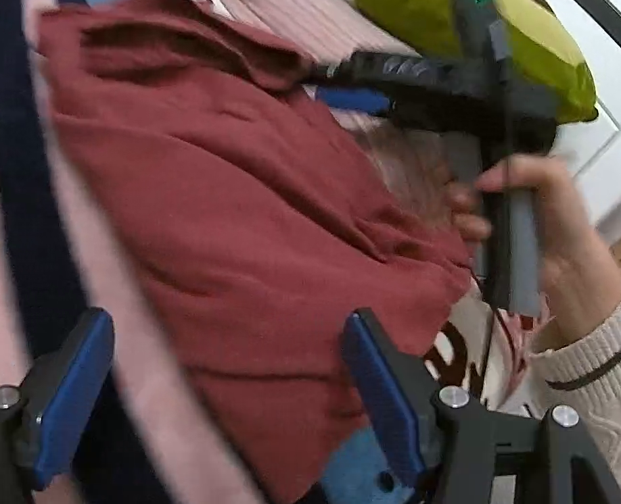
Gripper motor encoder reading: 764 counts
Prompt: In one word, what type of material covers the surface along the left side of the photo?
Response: Fabric

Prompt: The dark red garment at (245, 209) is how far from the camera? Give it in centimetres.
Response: 17.1 centimeters

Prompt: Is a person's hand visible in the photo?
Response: Yes, a person's hand is visible on the right side.

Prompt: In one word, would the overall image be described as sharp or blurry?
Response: Blurry

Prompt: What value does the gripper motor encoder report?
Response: 764 counts

